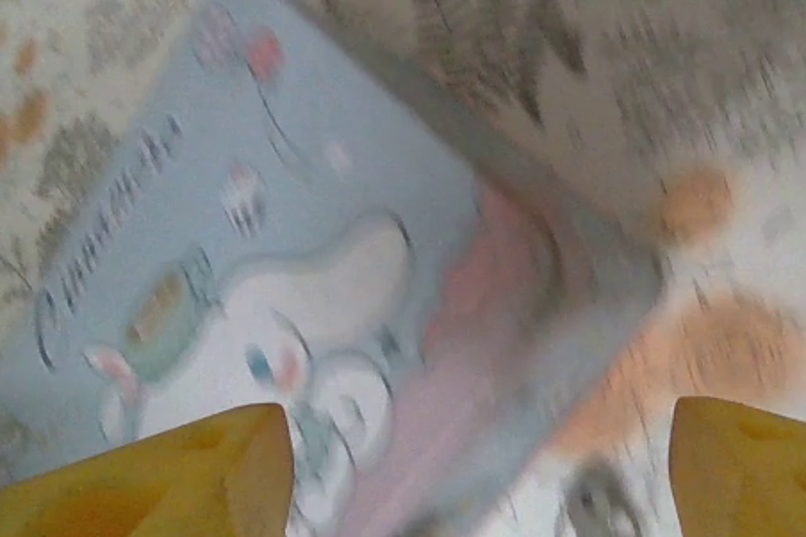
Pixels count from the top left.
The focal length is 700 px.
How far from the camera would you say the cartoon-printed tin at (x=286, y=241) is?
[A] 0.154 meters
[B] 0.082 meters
[A]

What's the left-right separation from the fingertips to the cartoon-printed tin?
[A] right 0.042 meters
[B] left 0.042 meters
[B]

